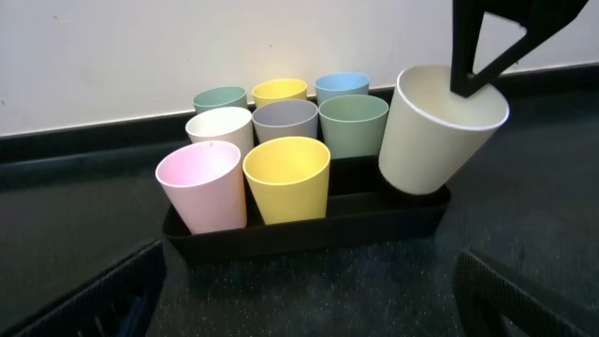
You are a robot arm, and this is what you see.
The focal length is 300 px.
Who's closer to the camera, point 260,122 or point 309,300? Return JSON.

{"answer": "point 309,300"}

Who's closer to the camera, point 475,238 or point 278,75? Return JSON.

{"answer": "point 475,238"}

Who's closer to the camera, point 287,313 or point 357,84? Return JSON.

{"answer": "point 287,313"}

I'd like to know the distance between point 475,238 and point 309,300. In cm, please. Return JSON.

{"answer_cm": 16.7}

